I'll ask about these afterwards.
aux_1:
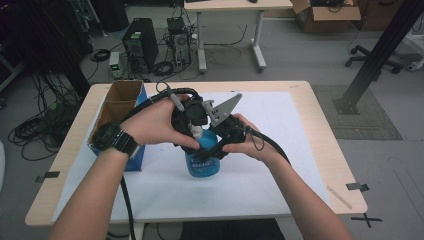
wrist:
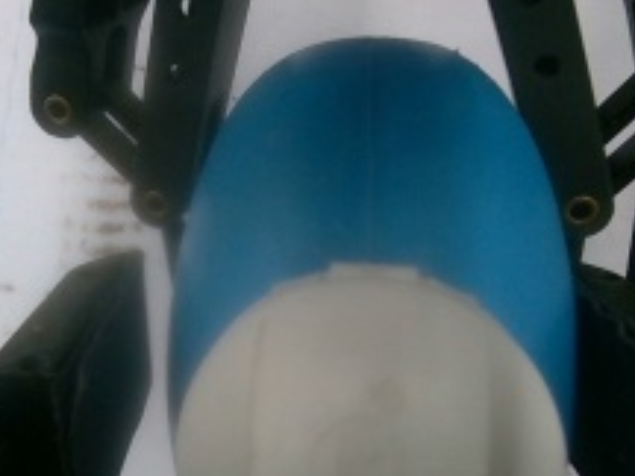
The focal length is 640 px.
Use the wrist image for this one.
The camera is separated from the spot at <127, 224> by 31 centimetres.
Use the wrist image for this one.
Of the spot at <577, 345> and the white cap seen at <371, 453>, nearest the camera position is the white cap seen at <371, 453>.
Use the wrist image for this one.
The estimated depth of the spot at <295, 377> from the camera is 6 centimetres.
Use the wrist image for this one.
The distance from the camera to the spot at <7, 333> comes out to 30 centimetres.
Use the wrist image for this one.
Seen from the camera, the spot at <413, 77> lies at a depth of 9 centimetres.
